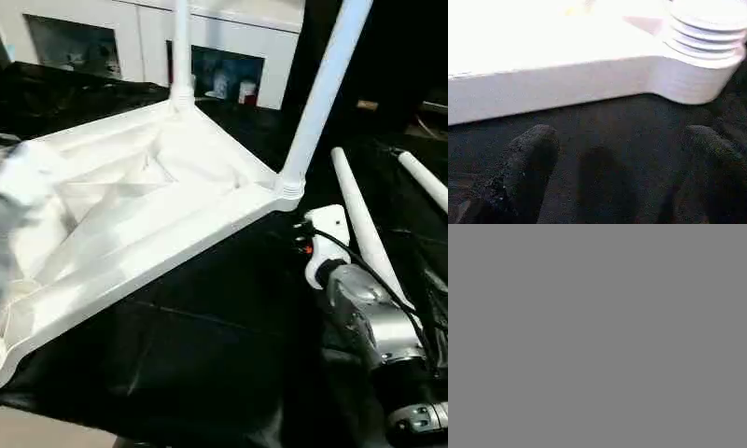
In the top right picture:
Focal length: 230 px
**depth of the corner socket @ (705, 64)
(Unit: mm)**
I'd estimate 173 millimeters.

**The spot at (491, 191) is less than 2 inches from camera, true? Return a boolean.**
False

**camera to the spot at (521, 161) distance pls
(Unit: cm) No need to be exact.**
It's roughly 7 centimeters from the lens.

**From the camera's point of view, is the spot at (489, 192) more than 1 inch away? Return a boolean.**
True

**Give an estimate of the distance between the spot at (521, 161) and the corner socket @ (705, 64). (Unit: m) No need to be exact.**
Approximately 0.16 meters.

